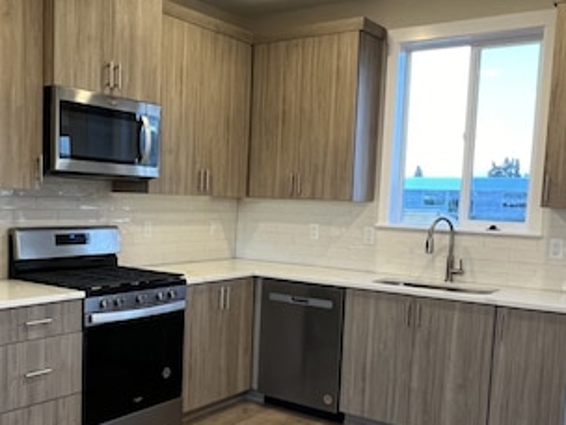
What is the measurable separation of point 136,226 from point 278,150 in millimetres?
1121

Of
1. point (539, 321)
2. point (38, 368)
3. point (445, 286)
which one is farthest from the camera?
point (445, 286)

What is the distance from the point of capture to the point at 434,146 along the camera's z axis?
14.6ft

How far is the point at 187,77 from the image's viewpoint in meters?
4.15

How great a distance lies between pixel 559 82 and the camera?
3677 mm

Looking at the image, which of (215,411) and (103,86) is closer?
(103,86)

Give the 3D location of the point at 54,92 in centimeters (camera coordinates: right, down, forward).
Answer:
(-112, -58, 318)

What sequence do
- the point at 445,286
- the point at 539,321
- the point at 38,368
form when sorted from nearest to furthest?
the point at 38,368 < the point at 539,321 < the point at 445,286

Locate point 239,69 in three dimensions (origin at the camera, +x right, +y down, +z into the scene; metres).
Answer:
(-0.31, -0.97, 4.59)

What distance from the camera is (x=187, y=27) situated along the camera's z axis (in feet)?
13.6

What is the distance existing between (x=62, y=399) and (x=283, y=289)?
64.9 inches

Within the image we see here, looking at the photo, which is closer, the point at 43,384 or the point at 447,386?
the point at 43,384

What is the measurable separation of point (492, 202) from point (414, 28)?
1208 mm

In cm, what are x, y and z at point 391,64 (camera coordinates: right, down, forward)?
(70, -96, 448)

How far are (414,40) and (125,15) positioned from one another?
1.87 metres

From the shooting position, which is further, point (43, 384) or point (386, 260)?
point (386, 260)

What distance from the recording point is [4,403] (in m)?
2.71

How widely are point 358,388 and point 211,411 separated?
0.95m

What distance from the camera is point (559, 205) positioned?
3.67m

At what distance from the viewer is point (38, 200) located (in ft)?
11.6

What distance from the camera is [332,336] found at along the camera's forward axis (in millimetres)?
3984

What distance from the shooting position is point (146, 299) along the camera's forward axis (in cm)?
339

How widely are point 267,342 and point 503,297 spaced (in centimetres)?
149
